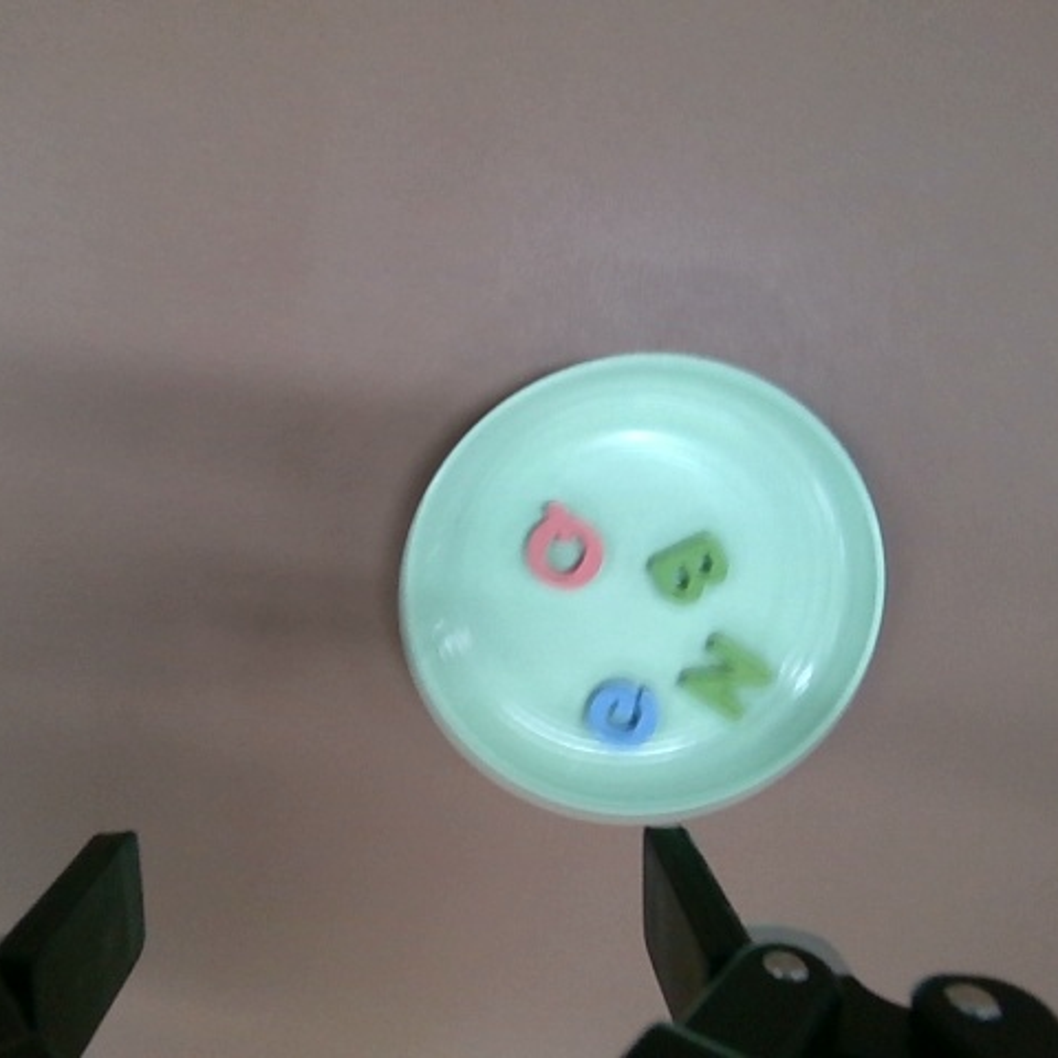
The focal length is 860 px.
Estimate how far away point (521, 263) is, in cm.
35.4
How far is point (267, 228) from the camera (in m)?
0.355
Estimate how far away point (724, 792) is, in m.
0.372
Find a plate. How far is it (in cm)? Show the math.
Position in the image: (642, 578)
Edge pixels: (400, 587), (882, 587)
Apparent span = 882 - 400 = 482 px
Actual span ≈ 20.2 cm
Distance = focal length · actual span / apparent span = 860 · 20.2 / 482 = 36.0 cm
